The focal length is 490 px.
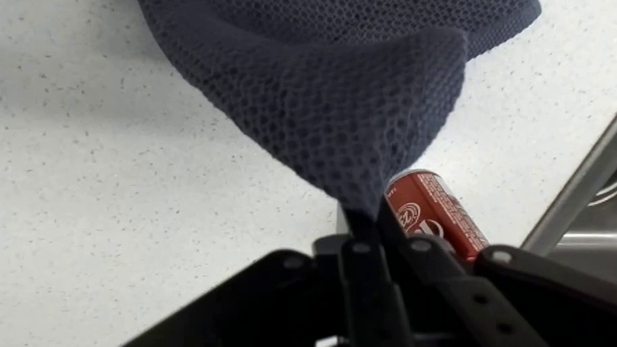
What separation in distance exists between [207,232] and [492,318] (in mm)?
326

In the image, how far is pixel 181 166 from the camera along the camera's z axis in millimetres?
348

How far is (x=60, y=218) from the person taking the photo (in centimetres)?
35.0

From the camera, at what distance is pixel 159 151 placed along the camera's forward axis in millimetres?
335

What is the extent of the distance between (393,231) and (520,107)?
0.989 ft

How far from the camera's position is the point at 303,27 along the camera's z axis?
0.859 ft

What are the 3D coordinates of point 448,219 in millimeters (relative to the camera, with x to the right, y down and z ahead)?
(100, 33, 362)

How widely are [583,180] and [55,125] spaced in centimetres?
44.6

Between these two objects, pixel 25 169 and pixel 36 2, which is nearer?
pixel 36 2

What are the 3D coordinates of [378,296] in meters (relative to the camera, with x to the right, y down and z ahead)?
(0.014, 0.024, 0.098)

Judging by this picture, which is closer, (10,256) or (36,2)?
(36,2)

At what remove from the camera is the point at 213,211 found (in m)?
0.383

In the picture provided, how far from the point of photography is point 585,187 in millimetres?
476

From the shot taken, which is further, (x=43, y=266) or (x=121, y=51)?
(x=43, y=266)

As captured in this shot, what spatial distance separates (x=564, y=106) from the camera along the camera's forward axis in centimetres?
40.5

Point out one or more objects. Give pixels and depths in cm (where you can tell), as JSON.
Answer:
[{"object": "can", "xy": [431, 209], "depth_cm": 37.1}, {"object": "cloth", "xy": [323, 85]}]

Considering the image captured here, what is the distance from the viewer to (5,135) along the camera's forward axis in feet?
0.980

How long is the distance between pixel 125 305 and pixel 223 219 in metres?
0.129
